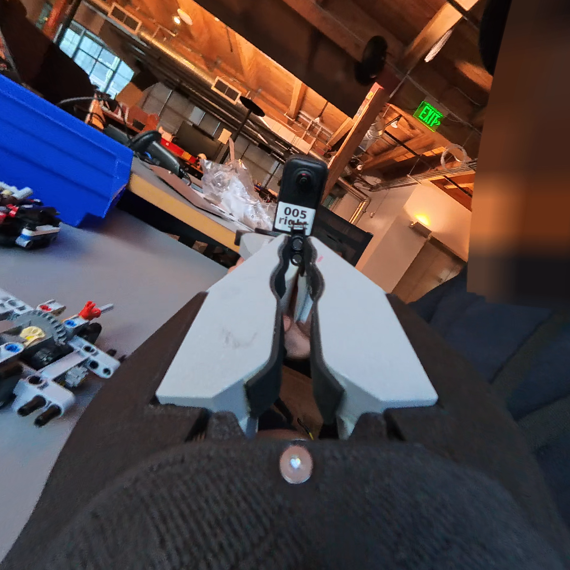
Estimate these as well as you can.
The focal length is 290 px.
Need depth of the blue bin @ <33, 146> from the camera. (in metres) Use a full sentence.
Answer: The blue bin @ <33, 146> is at a depth of 0.299 m.
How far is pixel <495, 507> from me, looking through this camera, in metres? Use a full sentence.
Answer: The camera is separated from pixel <495, 507> by 0.046 m.
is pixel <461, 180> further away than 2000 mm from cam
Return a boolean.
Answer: True
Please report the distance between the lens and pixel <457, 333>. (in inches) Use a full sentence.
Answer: In camera coordinates, pixel <457, 333> has a depth of 10.2 in.
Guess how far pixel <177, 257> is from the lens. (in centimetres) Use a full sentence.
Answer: The depth of pixel <177, 257> is 45.8 cm.
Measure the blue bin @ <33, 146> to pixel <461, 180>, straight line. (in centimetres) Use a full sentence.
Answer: The estimated distance from pixel <461, 180> to the blue bin @ <33, 146> is 536.6 cm.
